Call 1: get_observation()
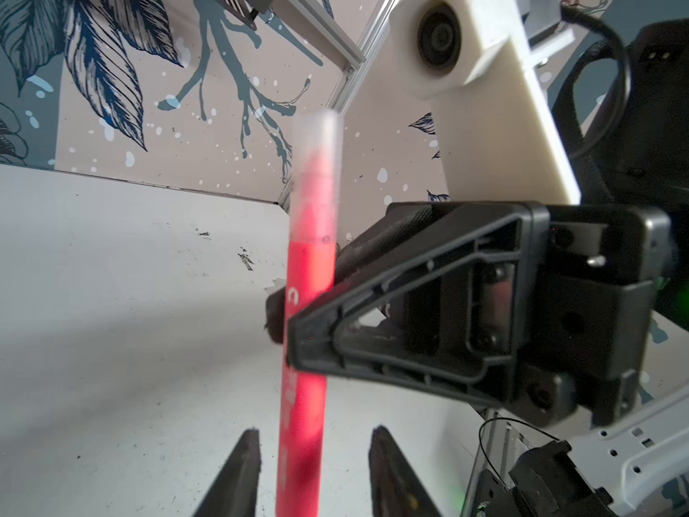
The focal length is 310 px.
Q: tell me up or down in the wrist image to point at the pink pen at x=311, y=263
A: up
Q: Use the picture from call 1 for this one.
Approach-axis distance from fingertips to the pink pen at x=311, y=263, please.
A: about 23 millimetres
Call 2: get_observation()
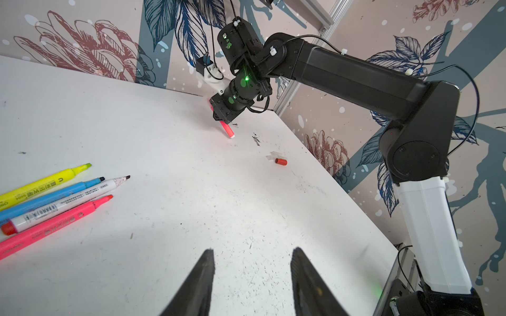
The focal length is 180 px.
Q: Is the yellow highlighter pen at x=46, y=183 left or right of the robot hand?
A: left
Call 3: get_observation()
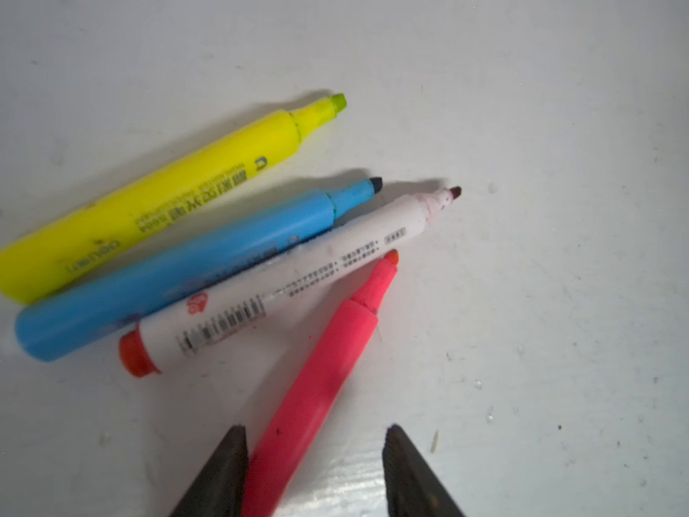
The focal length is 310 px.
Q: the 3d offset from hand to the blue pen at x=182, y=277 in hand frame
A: left 38 millimetres; up 44 millimetres; forward 18 millimetres
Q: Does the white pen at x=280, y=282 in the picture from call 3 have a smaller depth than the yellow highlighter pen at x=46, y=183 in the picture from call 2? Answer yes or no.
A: yes
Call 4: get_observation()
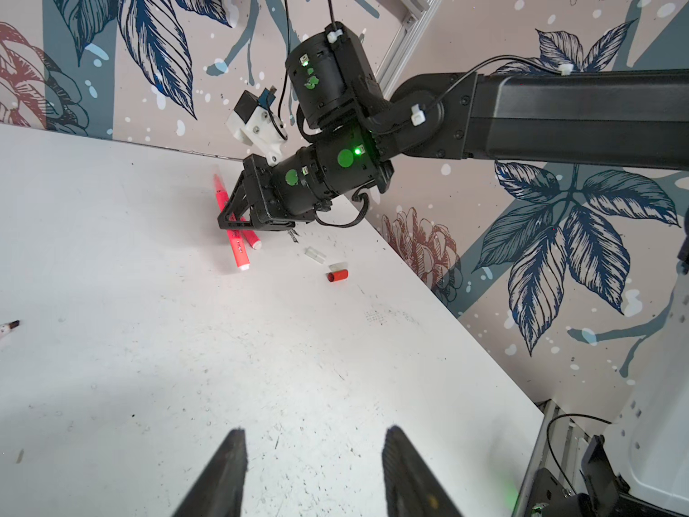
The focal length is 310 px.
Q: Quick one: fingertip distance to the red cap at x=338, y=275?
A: about 435 millimetres
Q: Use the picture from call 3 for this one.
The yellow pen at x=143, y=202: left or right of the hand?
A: left
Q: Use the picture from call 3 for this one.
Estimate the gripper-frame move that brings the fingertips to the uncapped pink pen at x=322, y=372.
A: right 4 millimetres; up 11 millimetres; forward 16 millimetres
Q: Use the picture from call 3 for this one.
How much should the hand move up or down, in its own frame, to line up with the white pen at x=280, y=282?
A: up 40 millimetres
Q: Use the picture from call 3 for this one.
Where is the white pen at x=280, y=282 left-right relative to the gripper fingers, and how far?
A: left 9 millimetres
